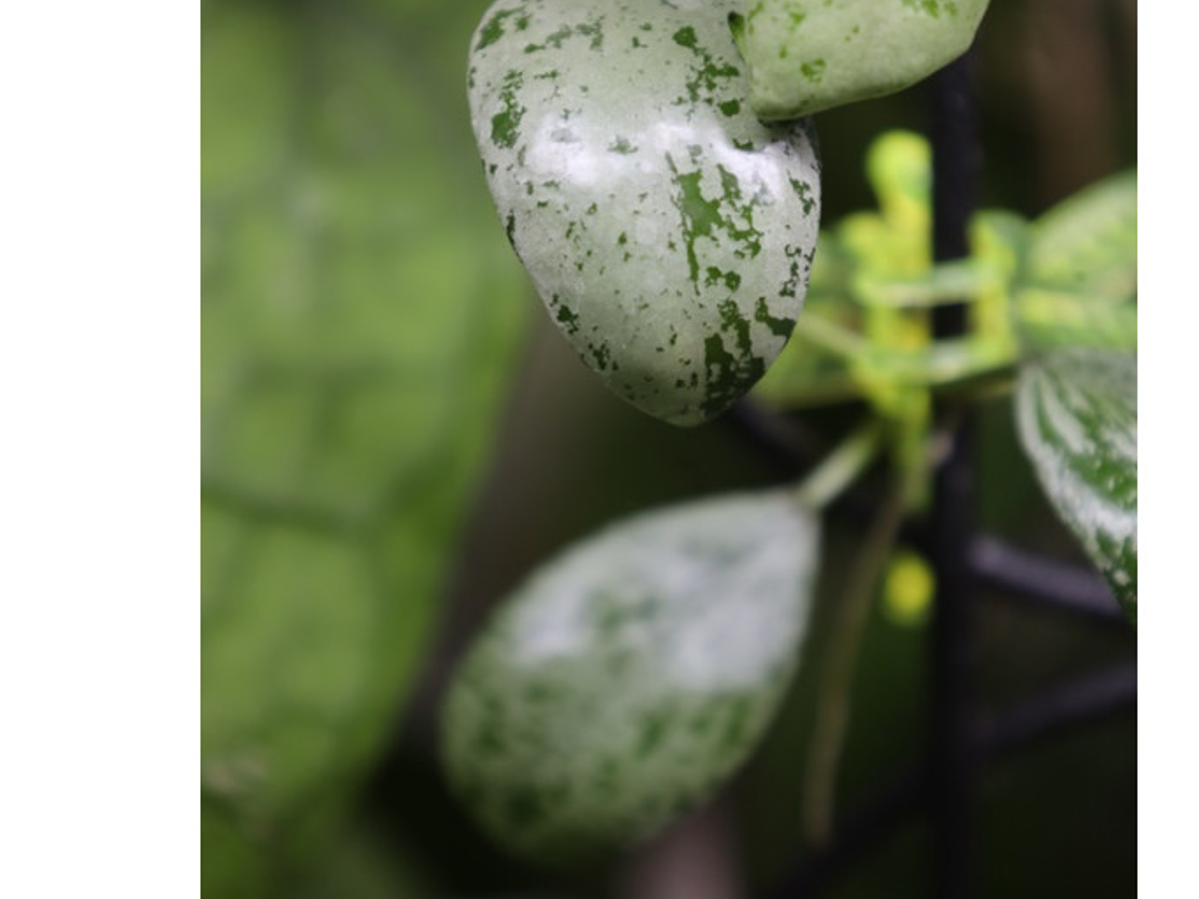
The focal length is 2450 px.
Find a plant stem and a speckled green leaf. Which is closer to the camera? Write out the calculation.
Plant stem: pixel (844, 667), depth ≈ 32.3 cm
Speckled green leaf: pixel (646, 178), depth ≈ 21.2 cm
Comparison: 21.2 < 32.3
Closer: speckled green leaf
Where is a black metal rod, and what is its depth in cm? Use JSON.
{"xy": [955, 556], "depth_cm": 28.9}
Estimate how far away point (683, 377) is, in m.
0.211
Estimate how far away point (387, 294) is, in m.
0.337
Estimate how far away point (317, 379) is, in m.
0.331
